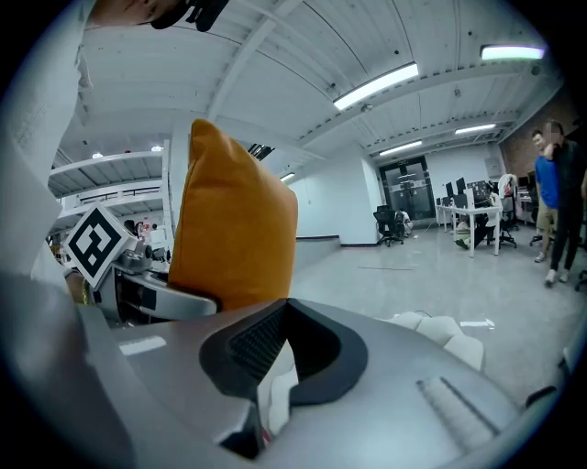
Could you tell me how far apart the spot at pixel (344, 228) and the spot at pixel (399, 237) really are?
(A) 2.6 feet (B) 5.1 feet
(B)
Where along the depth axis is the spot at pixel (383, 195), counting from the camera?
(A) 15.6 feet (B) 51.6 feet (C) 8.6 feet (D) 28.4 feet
(A)
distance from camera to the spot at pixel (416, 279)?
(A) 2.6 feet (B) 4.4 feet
(B)
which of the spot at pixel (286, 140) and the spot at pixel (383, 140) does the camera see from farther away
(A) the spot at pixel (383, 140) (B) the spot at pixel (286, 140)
(A)
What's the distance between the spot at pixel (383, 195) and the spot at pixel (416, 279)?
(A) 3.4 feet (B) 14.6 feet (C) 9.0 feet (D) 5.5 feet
(B)
